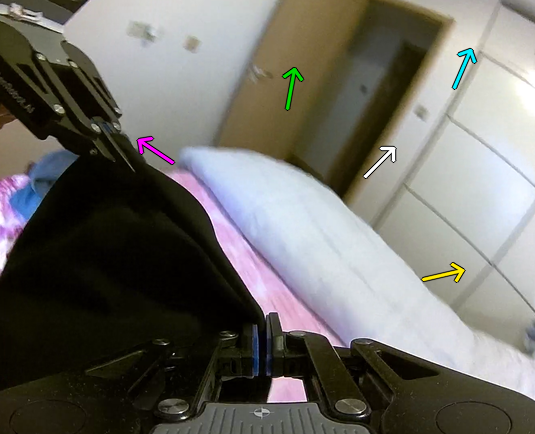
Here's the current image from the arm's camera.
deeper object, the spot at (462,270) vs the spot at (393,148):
spot at (393,148)
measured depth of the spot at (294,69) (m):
2.05
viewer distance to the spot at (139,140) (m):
1.82
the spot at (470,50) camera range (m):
1.48
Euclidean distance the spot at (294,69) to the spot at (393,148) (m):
0.91
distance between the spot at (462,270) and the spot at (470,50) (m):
1.50
